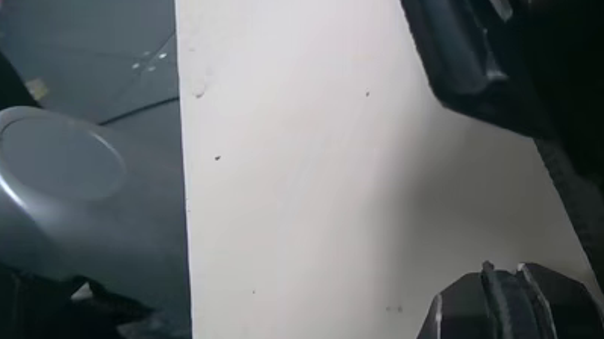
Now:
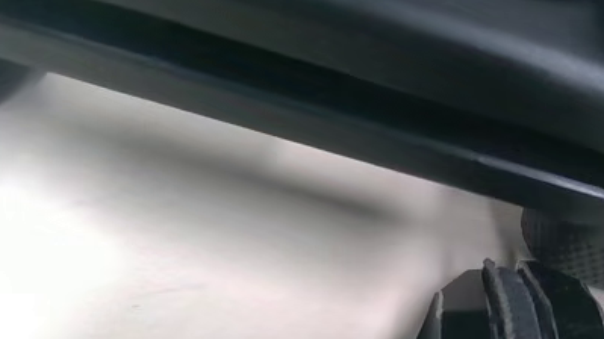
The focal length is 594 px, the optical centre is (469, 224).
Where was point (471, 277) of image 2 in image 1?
on the gripper
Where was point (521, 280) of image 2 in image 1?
on the gripper
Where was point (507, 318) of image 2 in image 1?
on the gripper
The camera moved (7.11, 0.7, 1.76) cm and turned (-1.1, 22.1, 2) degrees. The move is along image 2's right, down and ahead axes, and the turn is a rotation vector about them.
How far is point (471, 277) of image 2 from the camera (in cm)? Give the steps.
In image 1: it moves with the camera, so can't triangulate
Estimated depth ≈ 7.7 cm
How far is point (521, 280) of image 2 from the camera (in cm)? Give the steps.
In image 1: it moves with the camera, so can't triangulate
Estimated depth ≈ 7.4 cm
